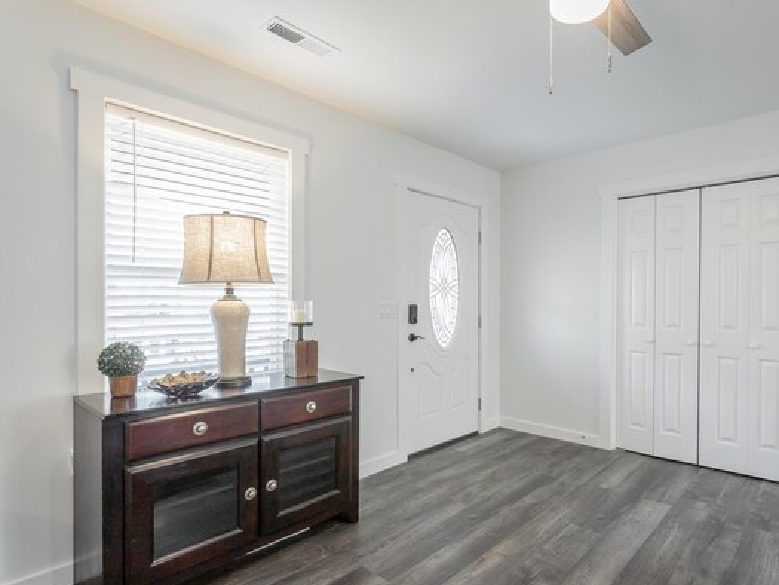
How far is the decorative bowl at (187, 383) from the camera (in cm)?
200.6
